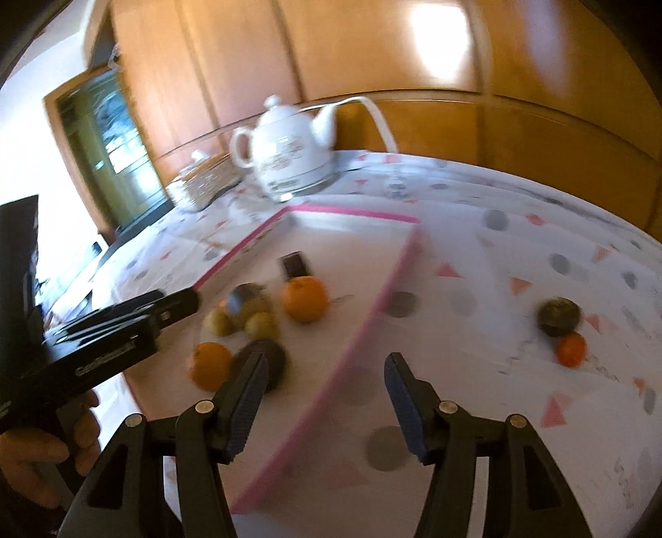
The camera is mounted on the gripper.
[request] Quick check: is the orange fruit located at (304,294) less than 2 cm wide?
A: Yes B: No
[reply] B: No
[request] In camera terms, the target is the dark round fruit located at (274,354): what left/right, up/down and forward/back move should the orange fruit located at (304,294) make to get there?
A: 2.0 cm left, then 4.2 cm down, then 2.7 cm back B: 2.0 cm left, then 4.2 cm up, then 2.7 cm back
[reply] A: 2.0 cm left, then 4.2 cm down, then 2.7 cm back
